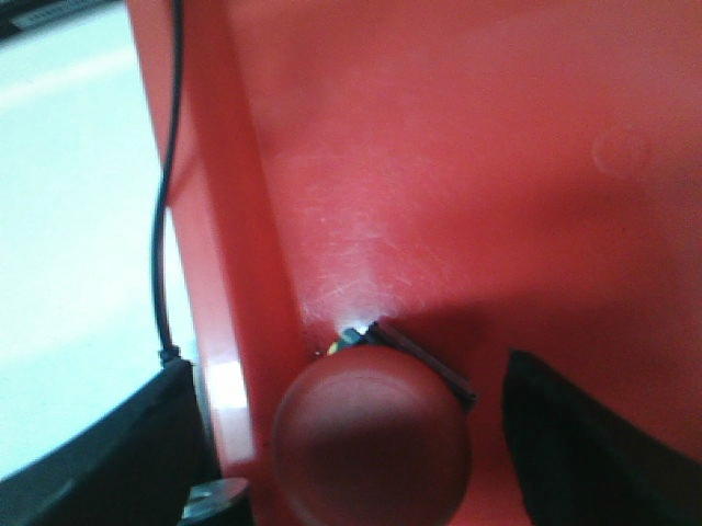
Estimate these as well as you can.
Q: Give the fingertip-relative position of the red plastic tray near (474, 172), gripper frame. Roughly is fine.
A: Right 38 millimetres, up 33 millimetres and forward 77 millimetres.
